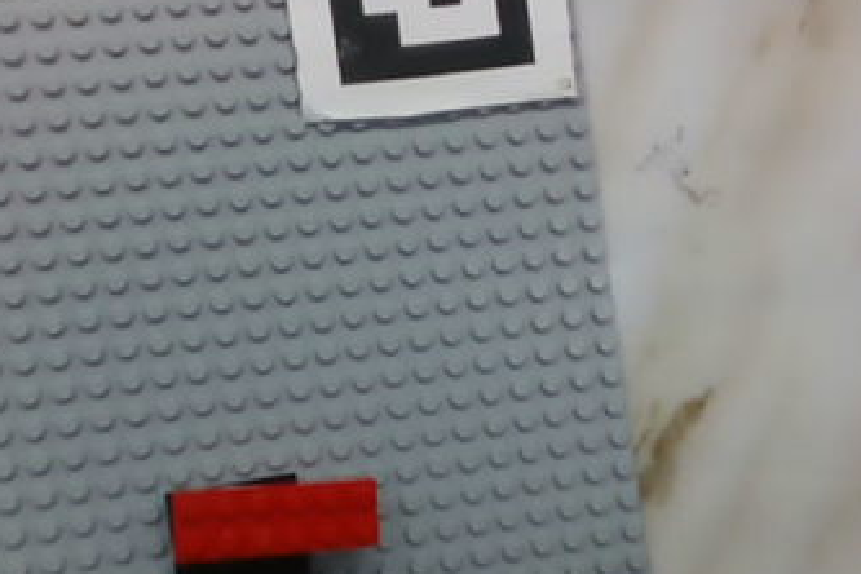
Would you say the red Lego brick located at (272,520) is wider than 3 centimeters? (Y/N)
N

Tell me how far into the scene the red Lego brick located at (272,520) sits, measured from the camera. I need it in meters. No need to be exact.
0.27 meters

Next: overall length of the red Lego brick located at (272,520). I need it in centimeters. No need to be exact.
5 centimeters

